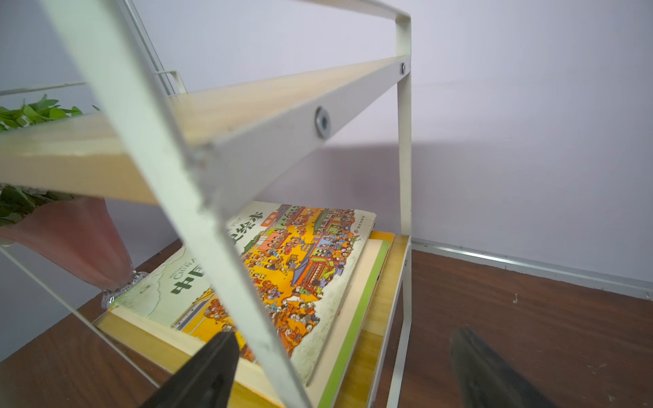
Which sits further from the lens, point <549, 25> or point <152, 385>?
point <152, 385>

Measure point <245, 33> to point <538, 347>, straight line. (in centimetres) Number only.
68.2

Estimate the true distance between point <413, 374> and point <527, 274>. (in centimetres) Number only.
27.1

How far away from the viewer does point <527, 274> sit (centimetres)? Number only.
39.9

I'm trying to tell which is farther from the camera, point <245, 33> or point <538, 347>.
point <245, 33>

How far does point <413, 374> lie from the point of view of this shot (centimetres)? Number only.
30.8

